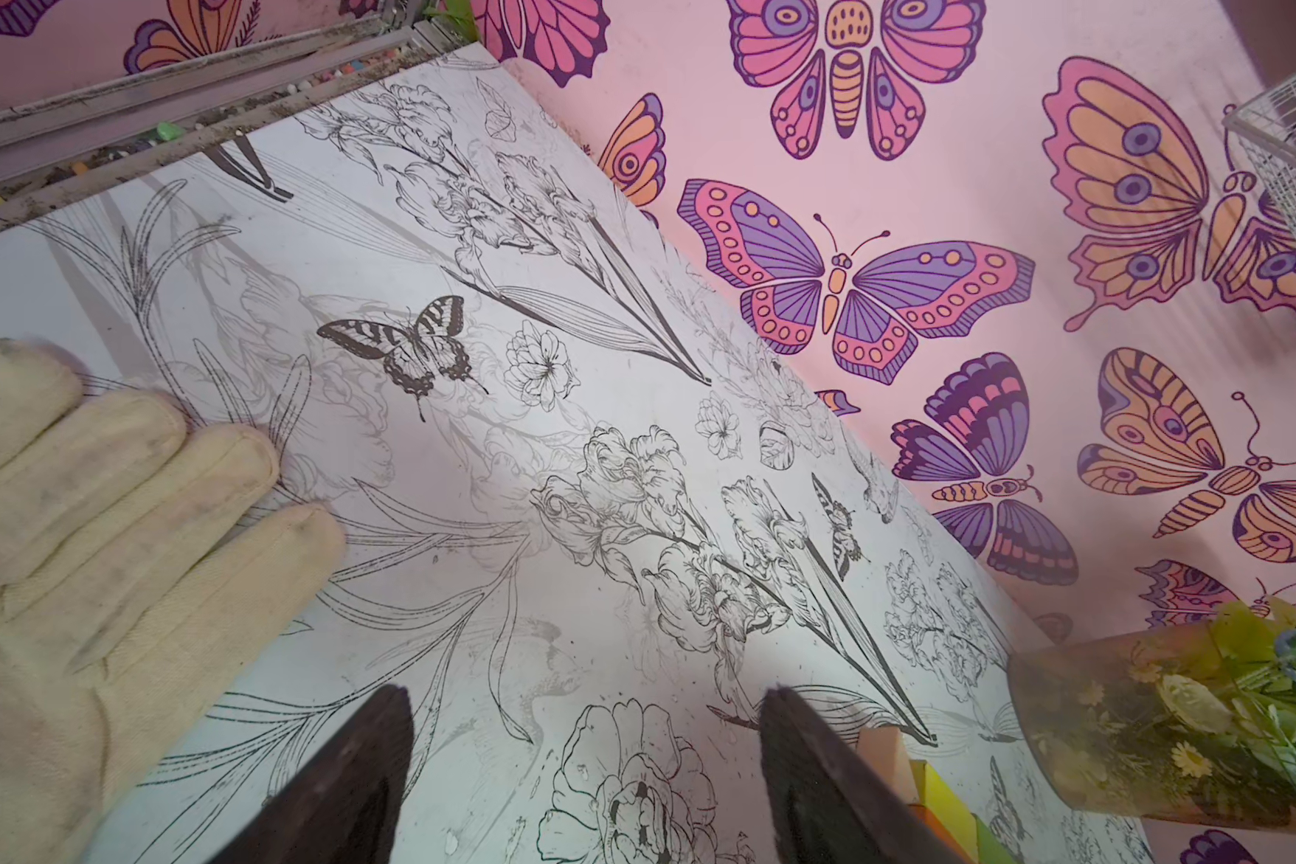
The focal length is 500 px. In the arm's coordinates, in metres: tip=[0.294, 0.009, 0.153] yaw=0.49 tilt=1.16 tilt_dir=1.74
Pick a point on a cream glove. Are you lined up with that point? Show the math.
Cream glove: at (59, 574)
Where the gripper would land, going straight down: (376, 751)
Gap right in the picture ≈ -0.110 m
Gap up in the picture ≈ 0.042 m
Picture right, in the arm's axes = (cos(yaw), sin(yaw)) = (cos(0.49), sin(0.49)) = (0.882, 0.471)
Picture up, in the arm's axes = (-sin(yaw), cos(yaw)) = (-0.471, 0.882)
Move = gap right × picture right + gap up × picture up = -0.110 × (0.882, 0.471) + 0.042 × (-0.471, 0.882) = (-0.117, -0.015) m
Target = tip + move = (0.294, 0.009) + (-0.117, -0.015) = (0.177, -0.006) m
Distance to move = √((-0.117)² + (-0.015)²) = 0.118 m
Lined up (within 0.02 m)? 0.118 ≥ 0.02, so no
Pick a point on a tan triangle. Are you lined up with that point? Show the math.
Tan triangle: at (883, 748)
Where the gripper would land, going straight down: (376, 751)
Gap right in the picture ≈ 0.332 m
Gap up in the picture ≈ 0.009 m
Picture right, in the arm's axes = (cos(yaw), sin(yaw)) = (cos(0.49), sin(0.49)) = (0.882, 0.471)
Picture up, in the arm's axes = (-sin(yaw), cos(yaw)) = (-0.471, 0.882)
Move = gap right × picture right + gap up × picture up = 0.332 × (0.882, 0.471) + 0.009 × (-0.471, 0.882) = (0.289, 0.164) m
Target = tip + move = (0.294, 0.009) + (0.289, 0.164) = (0.583, 0.173) m
Distance to move = √(0.289² + 0.164²) = 0.332 m
Lined up (within 0.02 m)? 0.332 ≥ 0.02, so no
